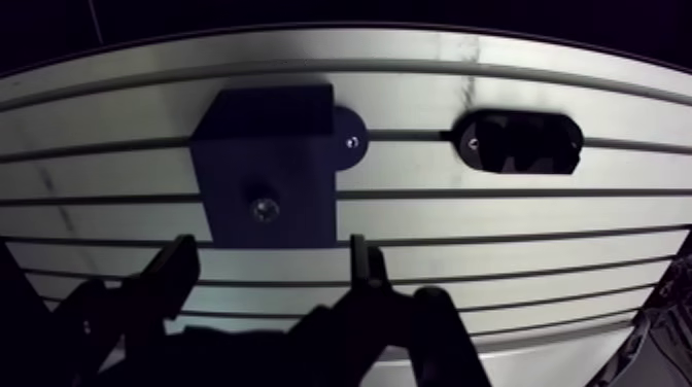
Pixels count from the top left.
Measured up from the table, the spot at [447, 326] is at 6.9 in.
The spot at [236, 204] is 2.8 in above the table.
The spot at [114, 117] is 0.0 in above the table.
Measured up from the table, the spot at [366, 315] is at 6.6 in.
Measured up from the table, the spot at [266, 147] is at 2.7 in.
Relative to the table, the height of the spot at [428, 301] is 6.5 in.
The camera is 9.4 in above the table.
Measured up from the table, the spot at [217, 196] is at 2.8 in.
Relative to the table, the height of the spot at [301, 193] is 2.8 in.
